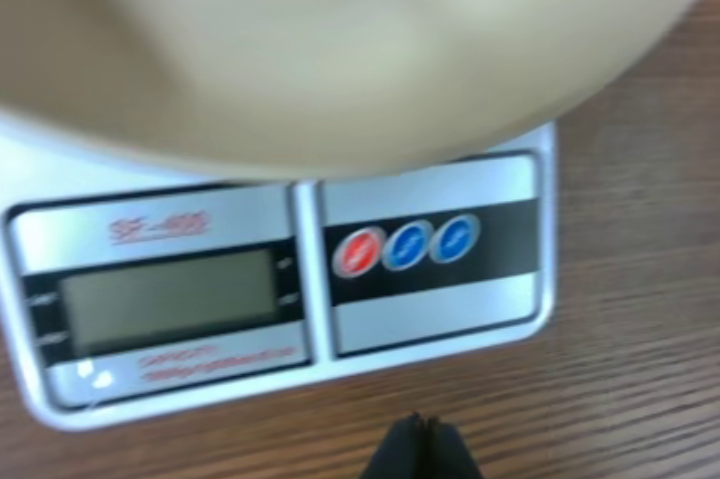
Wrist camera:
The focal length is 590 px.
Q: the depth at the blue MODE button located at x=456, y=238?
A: 17.4 cm
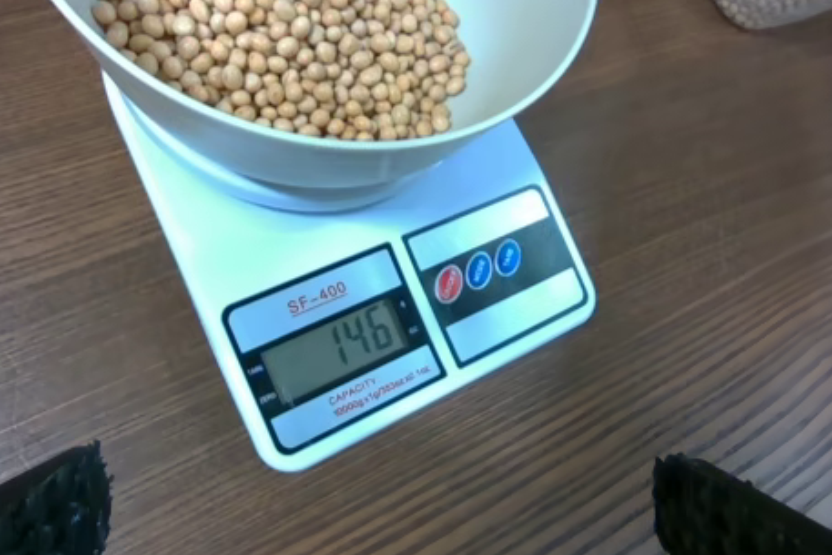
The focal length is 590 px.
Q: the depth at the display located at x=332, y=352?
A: 21.4 cm
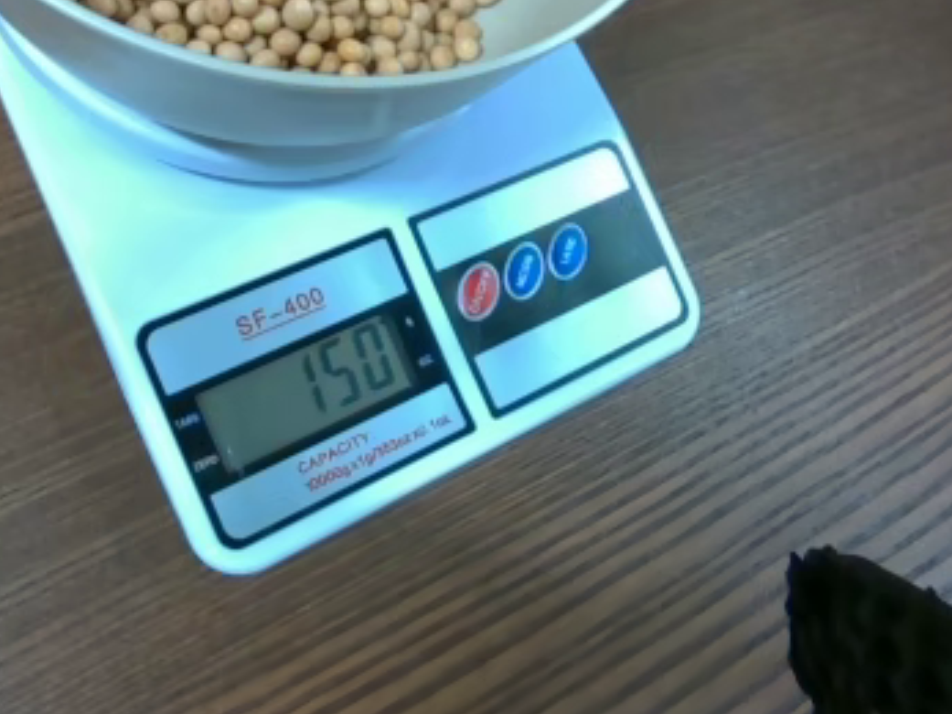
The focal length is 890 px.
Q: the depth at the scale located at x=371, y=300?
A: 22.3 cm
